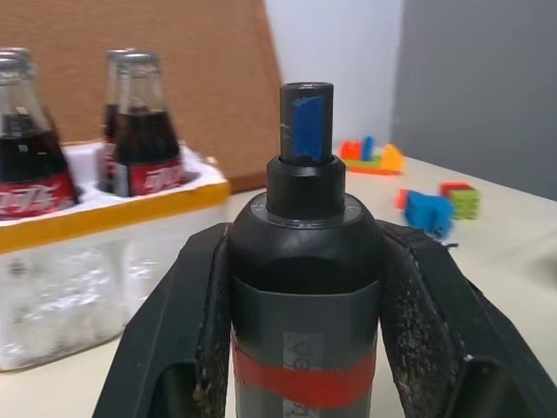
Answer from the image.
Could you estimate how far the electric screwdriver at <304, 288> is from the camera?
7.8 centimetres
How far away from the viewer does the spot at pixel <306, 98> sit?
7.5 centimetres
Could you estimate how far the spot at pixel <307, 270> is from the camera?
7.7 centimetres
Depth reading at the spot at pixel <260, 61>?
74.1 centimetres
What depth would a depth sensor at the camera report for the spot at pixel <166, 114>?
30.3 centimetres
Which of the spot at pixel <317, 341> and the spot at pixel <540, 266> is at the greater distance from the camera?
The spot at pixel <540, 266>
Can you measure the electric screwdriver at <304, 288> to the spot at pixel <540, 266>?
46.8 centimetres
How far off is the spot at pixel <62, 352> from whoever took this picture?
30.1 centimetres
